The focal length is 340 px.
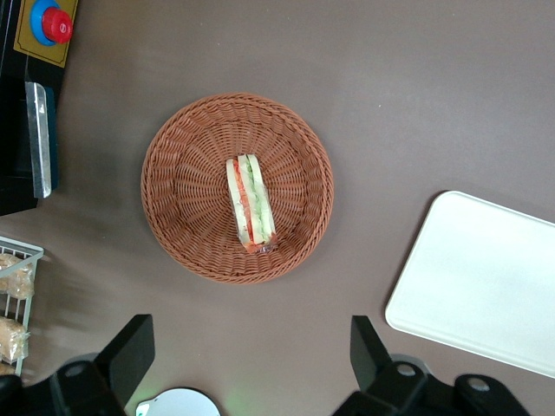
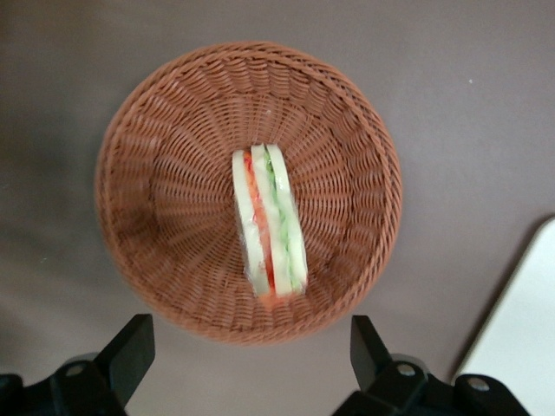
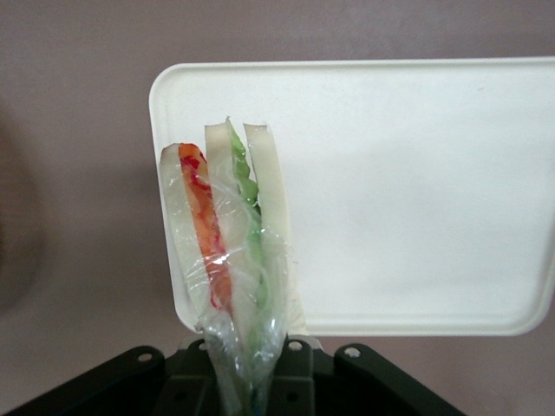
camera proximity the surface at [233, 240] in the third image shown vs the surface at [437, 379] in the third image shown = the surface at [233, 240] in the third image shown
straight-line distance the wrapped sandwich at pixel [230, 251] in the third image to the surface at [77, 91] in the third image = 26.1 centimeters
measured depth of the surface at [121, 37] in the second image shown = 33.6 centimeters
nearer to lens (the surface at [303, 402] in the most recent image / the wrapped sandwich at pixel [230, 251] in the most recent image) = the surface at [303, 402] in the most recent image
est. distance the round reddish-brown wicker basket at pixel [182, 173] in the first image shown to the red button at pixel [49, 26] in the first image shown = 25.8 centimeters
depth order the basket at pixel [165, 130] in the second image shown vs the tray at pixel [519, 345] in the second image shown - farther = the tray
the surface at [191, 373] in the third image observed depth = 10.2 centimeters
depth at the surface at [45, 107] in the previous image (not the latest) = 35.1 centimeters
